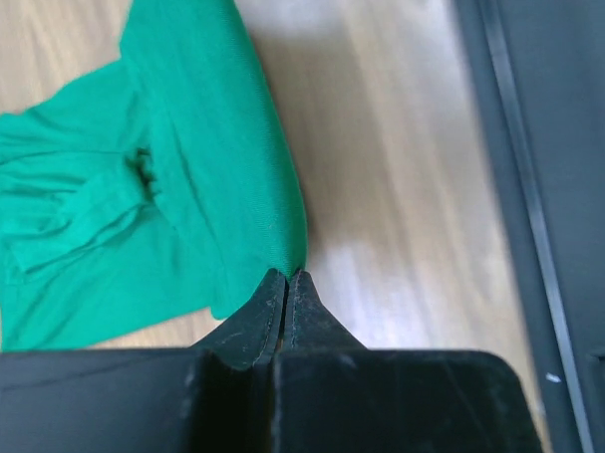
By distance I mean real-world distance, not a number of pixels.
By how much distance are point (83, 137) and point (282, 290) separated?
0.913ft

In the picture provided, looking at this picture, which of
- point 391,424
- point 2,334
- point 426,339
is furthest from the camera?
point 2,334

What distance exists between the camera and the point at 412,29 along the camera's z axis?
24.4 centimetres

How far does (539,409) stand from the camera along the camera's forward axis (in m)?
0.240

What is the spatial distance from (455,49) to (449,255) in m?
0.127

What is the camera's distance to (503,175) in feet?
0.770

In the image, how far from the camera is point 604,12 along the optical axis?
0.694ft

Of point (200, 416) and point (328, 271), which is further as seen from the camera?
point (328, 271)

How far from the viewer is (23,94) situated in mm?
346

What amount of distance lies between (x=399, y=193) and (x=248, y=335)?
0.192 meters

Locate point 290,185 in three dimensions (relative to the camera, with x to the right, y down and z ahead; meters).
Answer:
(-0.005, -0.016, 0.158)

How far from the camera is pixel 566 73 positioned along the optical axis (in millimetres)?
219

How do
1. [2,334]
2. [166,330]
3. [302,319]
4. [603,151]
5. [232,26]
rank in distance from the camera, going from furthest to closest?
1. [2,334]
2. [166,330]
3. [603,151]
4. [232,26]
5. [302,319]

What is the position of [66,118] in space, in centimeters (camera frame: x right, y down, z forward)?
(-19.5, -8.9, 32.2)

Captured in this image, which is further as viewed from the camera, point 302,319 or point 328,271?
point 328,271

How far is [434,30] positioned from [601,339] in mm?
212

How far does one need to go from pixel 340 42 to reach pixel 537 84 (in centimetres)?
12.3

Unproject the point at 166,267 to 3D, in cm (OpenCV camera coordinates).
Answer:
(-10.6, 3.2, 30.6)

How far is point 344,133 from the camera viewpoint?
263mm

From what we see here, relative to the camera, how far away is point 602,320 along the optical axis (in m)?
0.225

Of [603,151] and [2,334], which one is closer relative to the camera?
[603,151]

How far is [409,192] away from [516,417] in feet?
0.763

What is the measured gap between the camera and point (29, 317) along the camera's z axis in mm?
345
